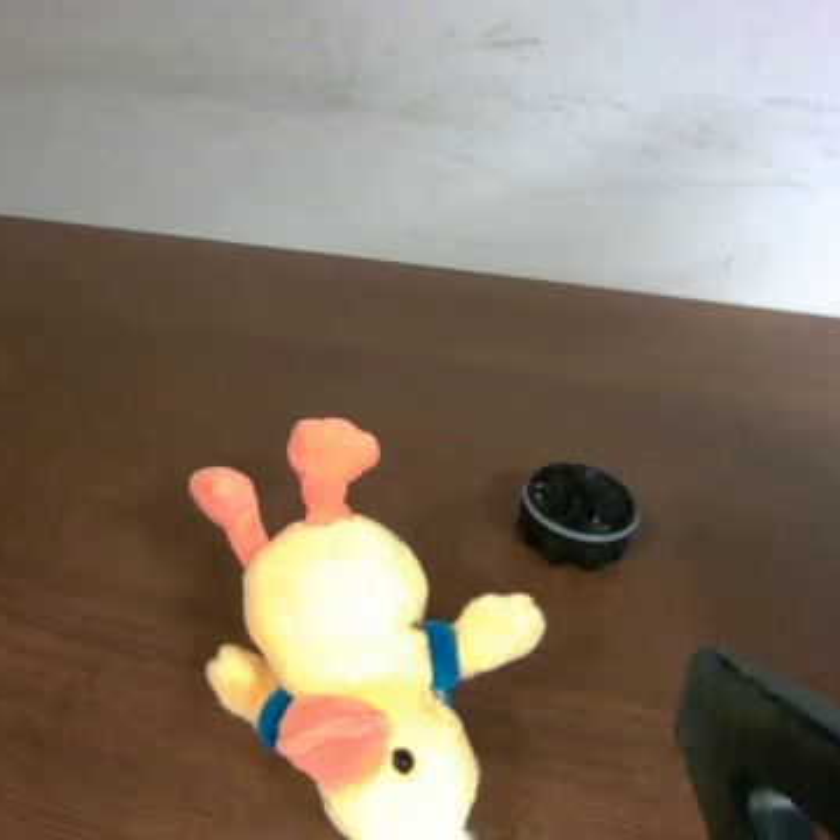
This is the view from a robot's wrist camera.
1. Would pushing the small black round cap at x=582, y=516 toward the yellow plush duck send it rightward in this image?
no
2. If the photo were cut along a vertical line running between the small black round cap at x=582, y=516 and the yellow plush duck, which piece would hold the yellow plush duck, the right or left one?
left
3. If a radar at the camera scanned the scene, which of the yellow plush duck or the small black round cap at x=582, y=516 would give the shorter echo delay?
the yellow plush duck
